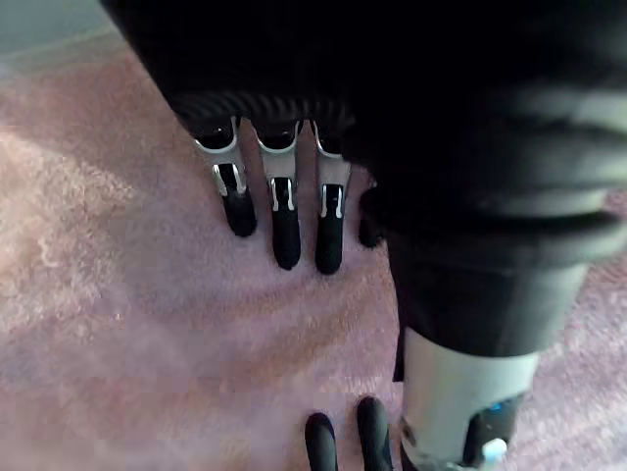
Guess how far the spot at pixel column 193, row 102 is from the lens. (in inches) Tell me briefly.
=> Around 3.1 inches.
What's the camera's distance to the spot at pixel column 361, row 409 in inches? Tell me briefly.
=> Depth: 6.4 inches.
Would the spot at pixel column 532, row 424 be more than 10 inches from the camera in this shot? True or false?
=> false
Please compute the straight-line distance between the spot at pixel column 548, row 420 and the spot at pixel column 565, row 247. (in inches) Tell me briefly.
=> I get 5.3 inches.
So how far away from us is the spot at pixel column 511, row 356 in this picture in inches? Tell me briefly.
=> That's 2.7 inches.
If I drew a straight line from the spot at pixel column 361, row 409 to the spot at pixel column 532, row 424, how long would it be in inches? Tell me briefly.
=> My estimate is 3.2 inches.
